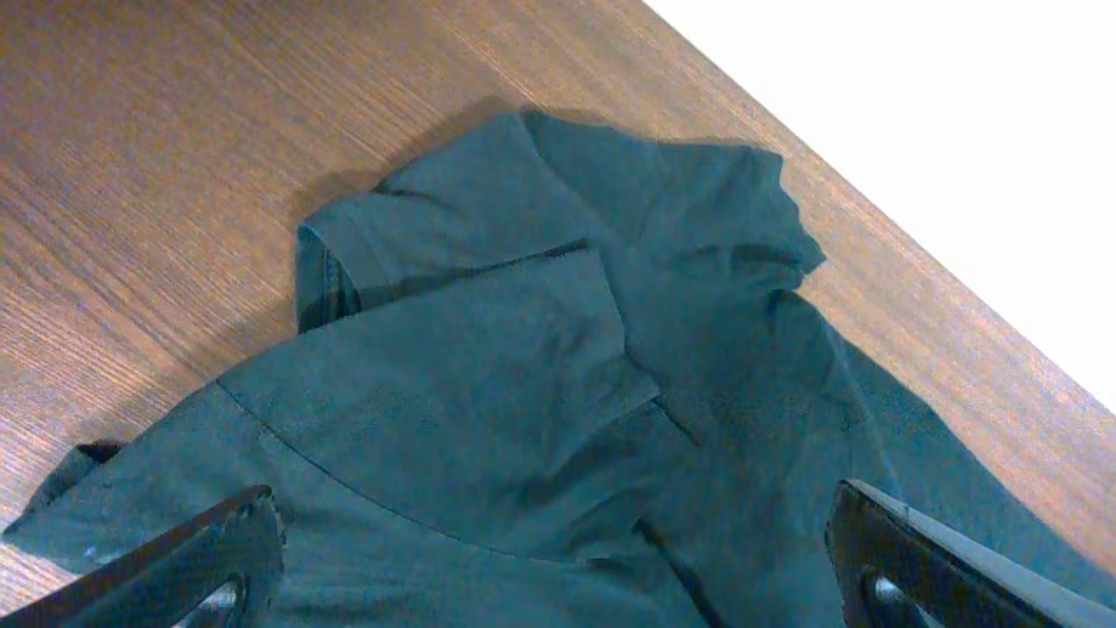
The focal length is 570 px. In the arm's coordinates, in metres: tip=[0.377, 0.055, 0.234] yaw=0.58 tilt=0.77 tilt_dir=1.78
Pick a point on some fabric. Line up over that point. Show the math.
Fabric: at (564, 416)
Spot straight below the gripper: (412, 476)
Offset right in the image ≈ 0.089 m
Offset up in the image ≈ 0.035 m
Image right, in the arm's axes = (cos(yaw), sin(yaw)) = (cos(0.58), sin(0.58)) = (0.836, 0.548)
Image up, in the arm's axes = (-sin(yaw), cos(yaw)) = (-0.548, 0.836)
Move = offset right × image right + offset up × image up = 0.089 × (0.836, 0.548) + 0.035 × (-0.548, 0.836) = (0.055, 0.078) m
New position = tip + move = (0.377, 0.055) + (0.055, 0.078) = (0.432, 0.133) m
Distance to move = √(0.055² + 0.078²) = 0.095 m
Lined up to begin with (within 0.02 m)? 0.095 ≥ 0.02, so no
